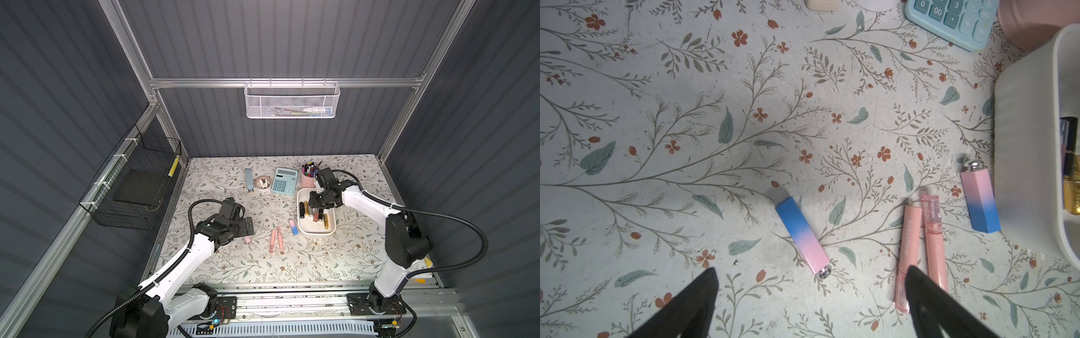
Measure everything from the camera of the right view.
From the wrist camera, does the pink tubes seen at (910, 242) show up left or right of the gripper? I'd say right.
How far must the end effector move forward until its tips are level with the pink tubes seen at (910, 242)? Estimated 8.4 cm.
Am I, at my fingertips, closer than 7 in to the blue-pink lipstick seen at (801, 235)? Yes.
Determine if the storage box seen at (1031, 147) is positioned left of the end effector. No.
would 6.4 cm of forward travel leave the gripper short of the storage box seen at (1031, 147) Yes.
